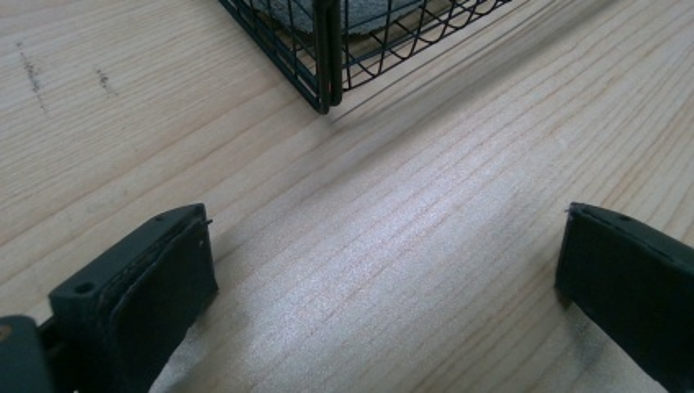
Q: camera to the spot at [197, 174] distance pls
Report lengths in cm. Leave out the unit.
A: 11.4
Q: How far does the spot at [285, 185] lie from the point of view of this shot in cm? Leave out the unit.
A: 11.1
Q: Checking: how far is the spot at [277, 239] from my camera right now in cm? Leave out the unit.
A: 10.3
